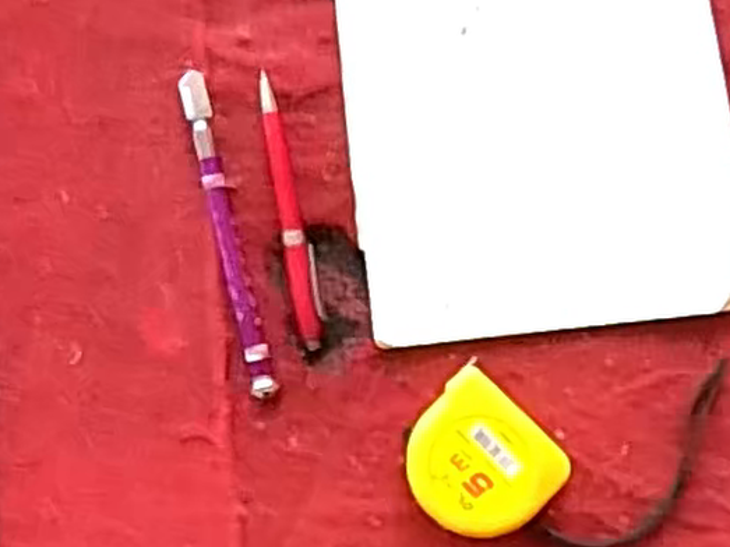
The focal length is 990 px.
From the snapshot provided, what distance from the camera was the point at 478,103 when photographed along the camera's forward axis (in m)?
0.499

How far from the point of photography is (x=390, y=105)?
504 mm

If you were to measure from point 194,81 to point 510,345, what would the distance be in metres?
0.207

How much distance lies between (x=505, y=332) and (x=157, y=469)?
190mm

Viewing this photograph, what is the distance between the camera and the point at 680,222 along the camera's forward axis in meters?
0.484

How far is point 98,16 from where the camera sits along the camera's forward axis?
520 millimetres

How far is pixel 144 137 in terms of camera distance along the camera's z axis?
512 millimetres

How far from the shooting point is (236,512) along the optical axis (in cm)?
49.9

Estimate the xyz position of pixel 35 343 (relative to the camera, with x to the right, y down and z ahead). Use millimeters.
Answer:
(-173, 37, 510)

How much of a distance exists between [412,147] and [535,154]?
6.0 cm

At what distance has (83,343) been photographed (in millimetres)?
509

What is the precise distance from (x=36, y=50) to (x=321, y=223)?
17.9 cm

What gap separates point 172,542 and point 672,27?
1.173 ft

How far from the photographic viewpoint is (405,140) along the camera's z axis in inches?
19.75

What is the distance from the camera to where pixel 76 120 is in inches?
20.26

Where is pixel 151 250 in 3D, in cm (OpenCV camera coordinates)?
(-11.1, -1.2, 51.0)

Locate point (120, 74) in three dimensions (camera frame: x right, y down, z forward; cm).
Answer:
(-12.8, -10.5, 51.6)

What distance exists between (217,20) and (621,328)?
25.8cm
